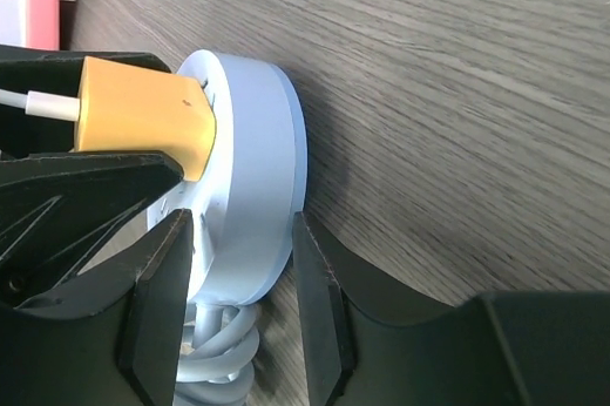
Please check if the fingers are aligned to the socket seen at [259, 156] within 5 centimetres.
Yes.
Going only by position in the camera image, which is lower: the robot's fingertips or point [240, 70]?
The robot's fingertips.
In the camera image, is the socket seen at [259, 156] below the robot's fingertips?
No.
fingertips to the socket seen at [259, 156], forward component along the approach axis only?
About 1.2 centimetres.
